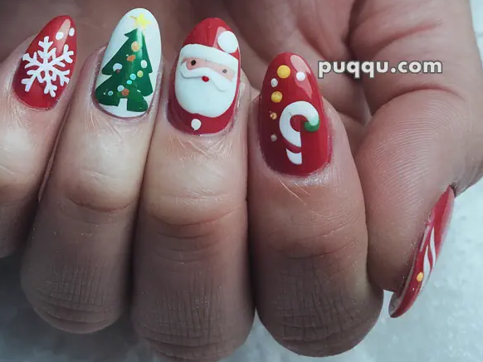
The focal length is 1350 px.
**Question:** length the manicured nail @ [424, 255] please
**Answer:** 2.2 cm

